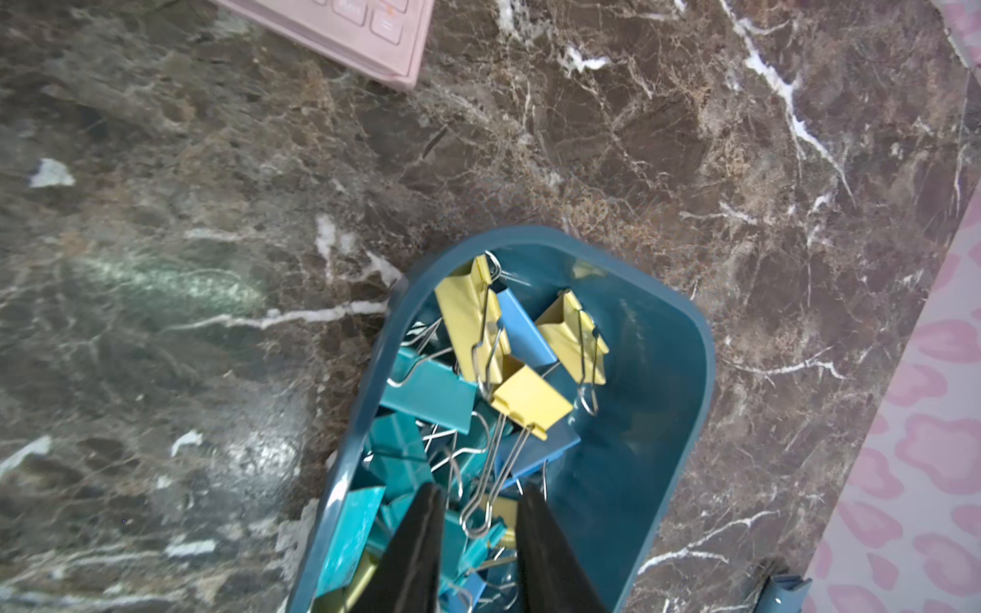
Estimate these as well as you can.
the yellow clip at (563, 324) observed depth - 18 cm.
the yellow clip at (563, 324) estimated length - 5 cm.
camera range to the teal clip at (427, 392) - 16 cm.
